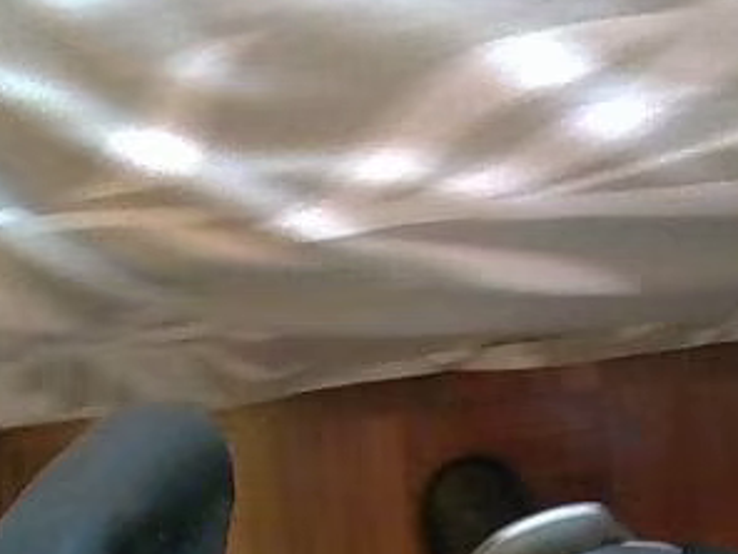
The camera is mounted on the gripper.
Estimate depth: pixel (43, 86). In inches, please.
8.4
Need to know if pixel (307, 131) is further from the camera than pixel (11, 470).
no
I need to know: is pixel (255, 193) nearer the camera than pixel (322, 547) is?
yes
